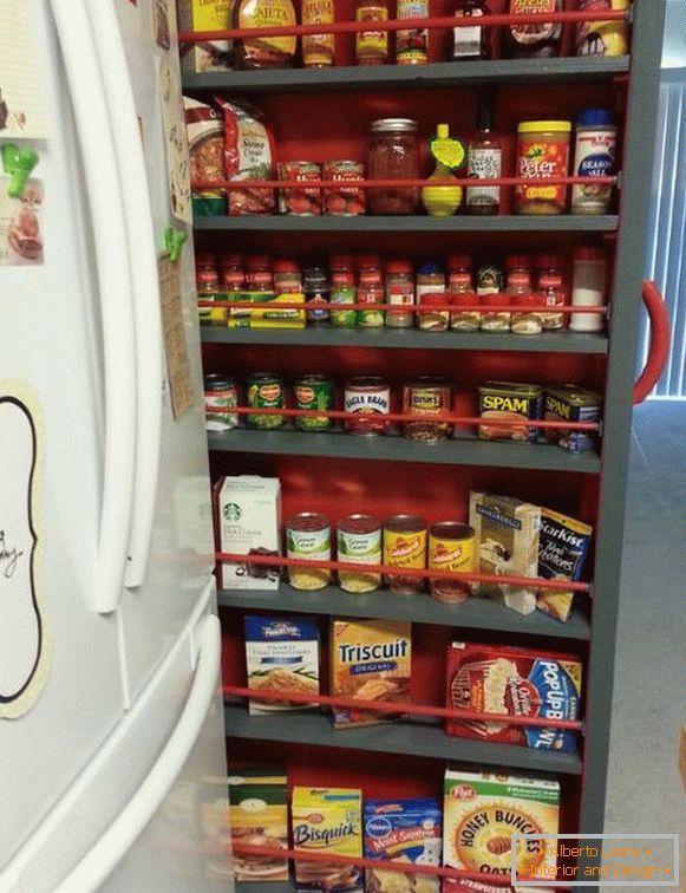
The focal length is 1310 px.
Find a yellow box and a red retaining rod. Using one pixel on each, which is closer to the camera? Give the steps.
Yellow box: pixel (370, 666), depth ≈ 202.7 cm
Red retaining rod: pixel (409, 24), depth ≈ 169.7 cm
Comparison: 169.7 < 202.7
Answer: red retaining rod
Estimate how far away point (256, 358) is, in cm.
204.2
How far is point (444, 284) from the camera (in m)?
1.888
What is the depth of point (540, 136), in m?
1.776
